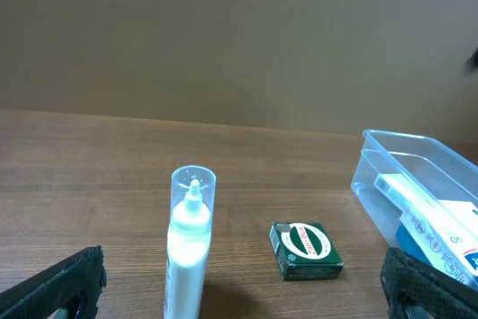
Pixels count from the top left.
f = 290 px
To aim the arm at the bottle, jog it 3.2 centimetres left and 6.6 centimetres down.
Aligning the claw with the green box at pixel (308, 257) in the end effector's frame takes 6.7 centimetres right and 15.2 centimetres down.
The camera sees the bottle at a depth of 18.1 centimetres.
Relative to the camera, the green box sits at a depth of 30.2 centimetres.
